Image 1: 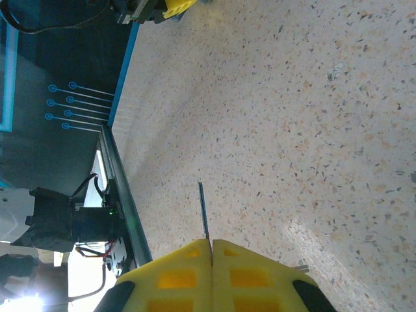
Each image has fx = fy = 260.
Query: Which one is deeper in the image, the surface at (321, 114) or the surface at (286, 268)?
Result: surface at (321, 114)
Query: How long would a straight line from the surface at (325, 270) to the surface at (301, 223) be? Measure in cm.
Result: 2.9
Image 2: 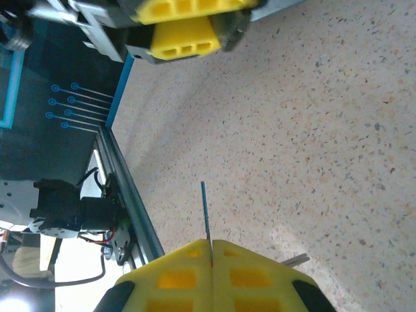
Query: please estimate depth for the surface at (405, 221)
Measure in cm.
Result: 14.4
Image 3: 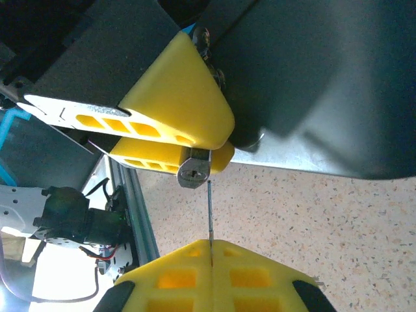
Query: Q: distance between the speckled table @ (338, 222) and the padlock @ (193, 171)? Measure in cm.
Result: 16.0
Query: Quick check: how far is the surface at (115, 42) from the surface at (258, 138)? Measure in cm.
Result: 6.5
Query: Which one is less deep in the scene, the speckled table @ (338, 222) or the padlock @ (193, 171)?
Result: padlock
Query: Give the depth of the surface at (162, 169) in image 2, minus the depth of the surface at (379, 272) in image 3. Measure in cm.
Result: 20.4
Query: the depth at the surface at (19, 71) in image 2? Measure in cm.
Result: 56.7
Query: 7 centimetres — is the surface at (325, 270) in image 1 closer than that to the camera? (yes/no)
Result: no
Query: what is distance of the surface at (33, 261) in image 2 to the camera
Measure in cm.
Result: 269.6
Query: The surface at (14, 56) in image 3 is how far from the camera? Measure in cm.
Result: 9.9
